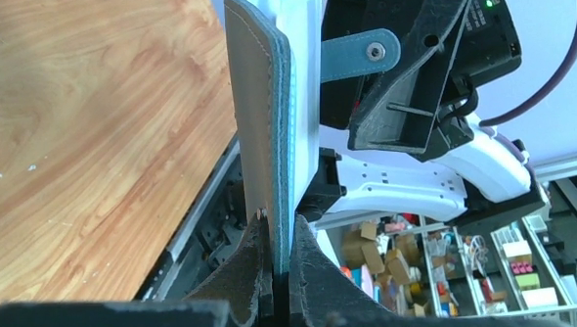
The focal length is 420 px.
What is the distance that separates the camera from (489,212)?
55.3cm

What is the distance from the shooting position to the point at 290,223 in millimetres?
100

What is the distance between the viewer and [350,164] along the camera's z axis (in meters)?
0.53

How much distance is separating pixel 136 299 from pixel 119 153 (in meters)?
0.13

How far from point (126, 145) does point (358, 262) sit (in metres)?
4.06

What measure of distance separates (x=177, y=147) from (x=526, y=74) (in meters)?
0.59

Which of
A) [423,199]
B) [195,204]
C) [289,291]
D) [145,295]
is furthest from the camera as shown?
[423,199]

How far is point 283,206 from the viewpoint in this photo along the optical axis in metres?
0.10

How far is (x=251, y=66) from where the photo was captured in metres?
0.11

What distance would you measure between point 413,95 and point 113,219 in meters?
0.27

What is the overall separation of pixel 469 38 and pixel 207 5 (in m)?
0.48

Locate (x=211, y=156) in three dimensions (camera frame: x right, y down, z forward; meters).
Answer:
(-0.102, -0.009, 0.561)

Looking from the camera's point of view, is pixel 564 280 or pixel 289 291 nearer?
pixel 289 291

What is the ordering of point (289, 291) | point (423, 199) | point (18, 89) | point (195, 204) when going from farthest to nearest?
point (423, 199) > point (195, 204) > point (18, 89) > point (289, 291)

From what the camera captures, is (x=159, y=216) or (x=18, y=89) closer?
(x=18, y=89)

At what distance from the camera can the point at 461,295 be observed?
446.7 centimetres

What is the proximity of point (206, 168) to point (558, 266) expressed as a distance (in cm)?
501.8

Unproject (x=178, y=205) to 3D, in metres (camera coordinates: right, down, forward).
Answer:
(-0.120, 0.046, 0.461)

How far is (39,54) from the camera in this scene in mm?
334

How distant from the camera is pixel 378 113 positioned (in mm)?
221

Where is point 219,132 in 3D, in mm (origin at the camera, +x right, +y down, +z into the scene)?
(-98, -43, 601)

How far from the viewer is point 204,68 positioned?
24.13 inches

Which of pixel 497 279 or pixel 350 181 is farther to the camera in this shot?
pixel 497 279
